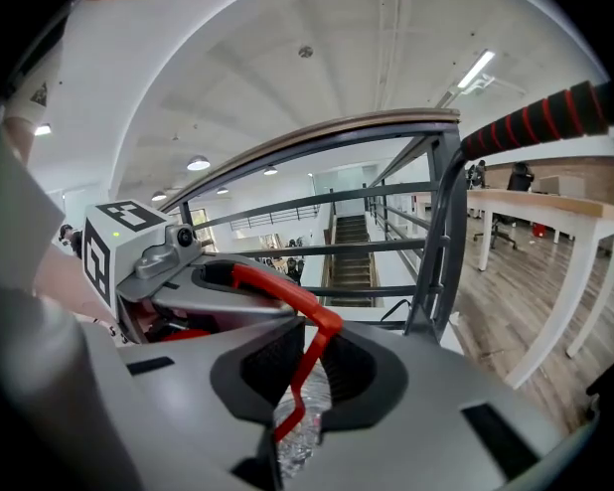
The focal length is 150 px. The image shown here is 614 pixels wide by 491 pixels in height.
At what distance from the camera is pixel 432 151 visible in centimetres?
41.5

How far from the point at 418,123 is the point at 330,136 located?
0.27m

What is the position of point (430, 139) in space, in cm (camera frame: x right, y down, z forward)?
(45.4, -39.0, 38.4)

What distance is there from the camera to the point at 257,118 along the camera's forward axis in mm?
3598

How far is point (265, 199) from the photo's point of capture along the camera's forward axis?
757.7cm

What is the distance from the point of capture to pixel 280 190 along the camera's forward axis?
734.2cm

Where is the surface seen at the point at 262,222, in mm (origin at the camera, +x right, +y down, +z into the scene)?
(-2499, -1317, 8222)

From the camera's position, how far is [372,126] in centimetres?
34.9

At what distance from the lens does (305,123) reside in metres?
4.40

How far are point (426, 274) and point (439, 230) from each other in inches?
3.78

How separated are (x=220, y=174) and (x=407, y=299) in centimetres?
126.1

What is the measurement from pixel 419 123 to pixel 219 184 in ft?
2.66

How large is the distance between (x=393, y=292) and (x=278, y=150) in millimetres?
651

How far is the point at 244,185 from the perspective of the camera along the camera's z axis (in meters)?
7.45

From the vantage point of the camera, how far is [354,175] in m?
6.49

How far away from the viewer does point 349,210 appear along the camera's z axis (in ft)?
21.89

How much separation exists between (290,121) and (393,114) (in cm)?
538.5

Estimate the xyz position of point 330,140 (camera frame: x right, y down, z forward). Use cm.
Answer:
(7.2, -32.7, 40.7)
